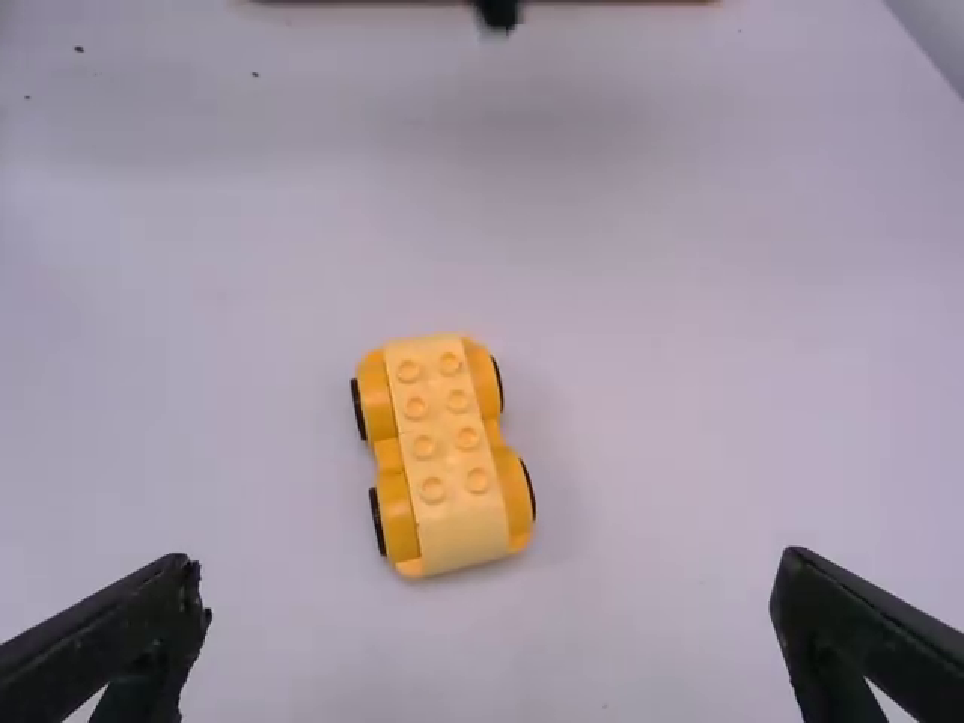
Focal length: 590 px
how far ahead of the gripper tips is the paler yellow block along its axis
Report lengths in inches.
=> Along where the gripper points, the separation between its tips and the paler yellow block is 3.7 in.
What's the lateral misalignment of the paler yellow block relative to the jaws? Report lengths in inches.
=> The arm's lateral step to align the jaws with the paler yellow block is 0.5 in left.
